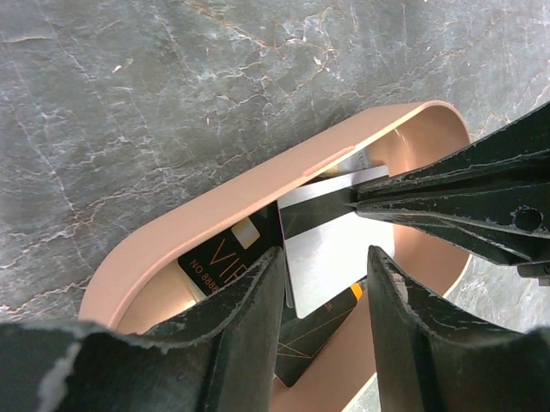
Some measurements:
The horizontal offset in the image from the tool tip to the black gold-edged VIP card at (217, 261) is 0.039 meters to the left.
